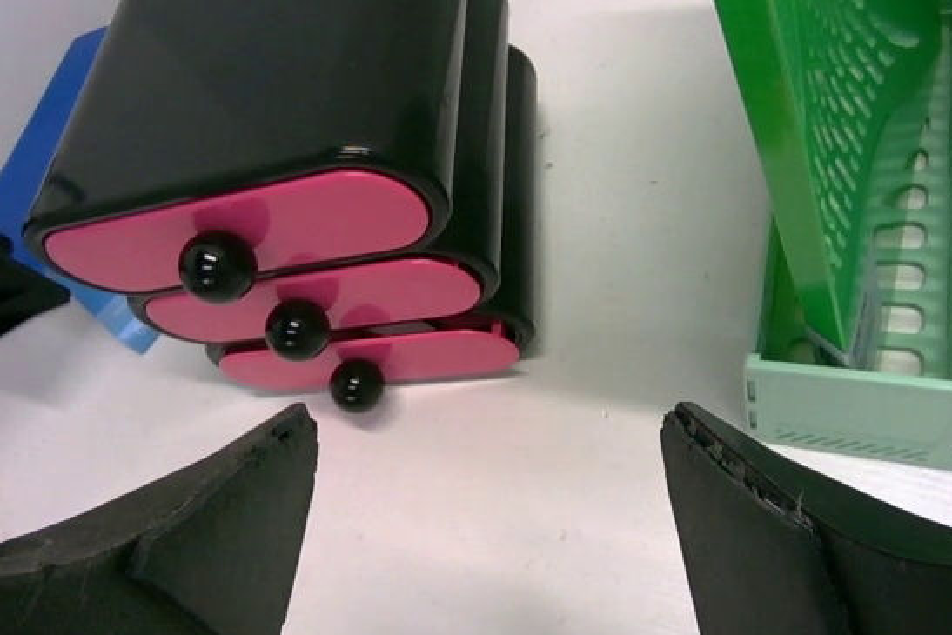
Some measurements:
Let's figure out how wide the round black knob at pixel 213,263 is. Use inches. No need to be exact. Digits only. 1
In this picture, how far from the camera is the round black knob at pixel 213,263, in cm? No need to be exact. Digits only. 27
